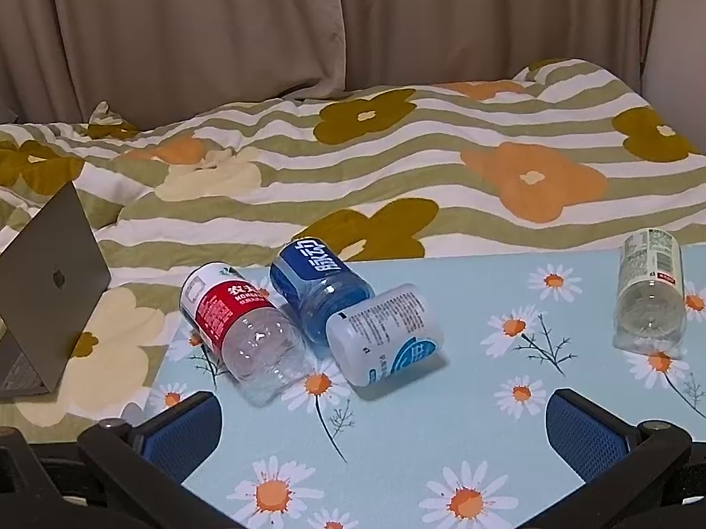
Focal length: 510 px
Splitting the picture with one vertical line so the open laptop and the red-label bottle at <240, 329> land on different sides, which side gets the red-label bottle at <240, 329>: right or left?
right
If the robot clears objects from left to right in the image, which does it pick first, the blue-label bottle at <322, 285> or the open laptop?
the open laptop
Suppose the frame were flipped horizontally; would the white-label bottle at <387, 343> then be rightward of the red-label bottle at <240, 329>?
no
